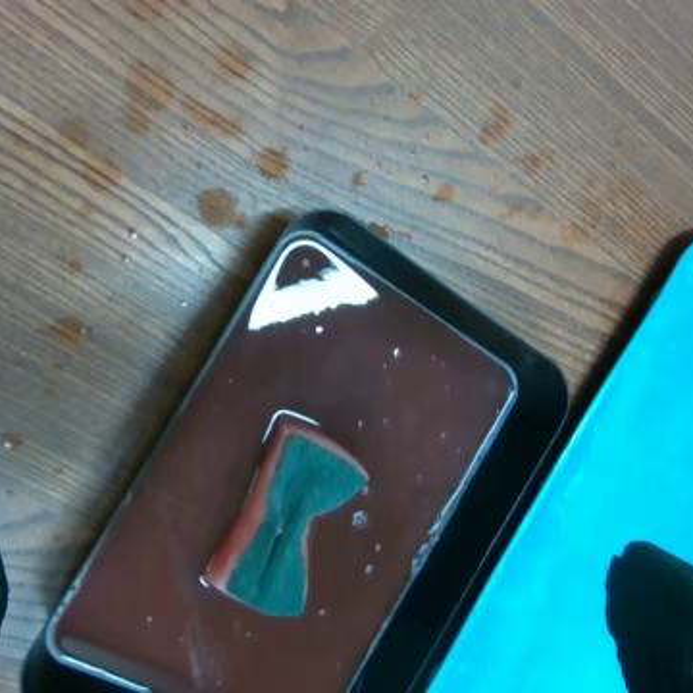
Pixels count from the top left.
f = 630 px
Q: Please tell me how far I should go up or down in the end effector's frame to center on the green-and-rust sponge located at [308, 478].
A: It's 12.9 centimeters down.
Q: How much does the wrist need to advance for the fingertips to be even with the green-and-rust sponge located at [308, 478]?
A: That'd be 18.8 centimeters.
